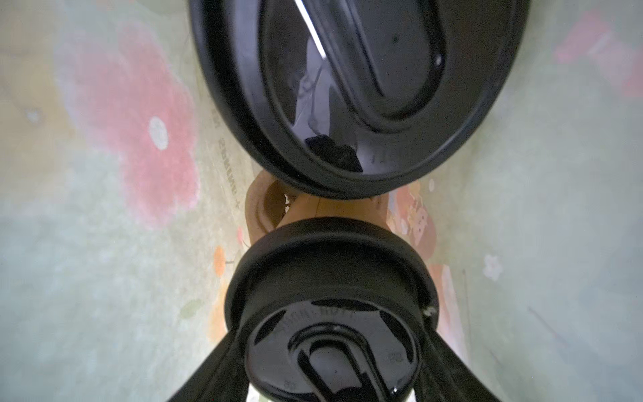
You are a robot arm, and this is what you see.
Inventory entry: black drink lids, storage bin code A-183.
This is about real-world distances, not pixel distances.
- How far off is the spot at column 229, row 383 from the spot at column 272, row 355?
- 1.9cm
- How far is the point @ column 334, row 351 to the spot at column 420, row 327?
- 2.9cm
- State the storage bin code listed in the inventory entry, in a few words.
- Bin code A-183
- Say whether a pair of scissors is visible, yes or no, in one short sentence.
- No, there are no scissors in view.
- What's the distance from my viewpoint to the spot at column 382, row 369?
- 8.0cm
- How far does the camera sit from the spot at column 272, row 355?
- 7.6cm
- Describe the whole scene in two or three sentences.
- Two glossy black lids with raised shapes on top are seen from close up, one at the top of the view and one at the bottom. Something tan shows between them, and dark gripper parts appear at the bottom edge. Behind them is a pale surface printed with soft, colourful flowers.
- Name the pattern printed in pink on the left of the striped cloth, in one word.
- Floral
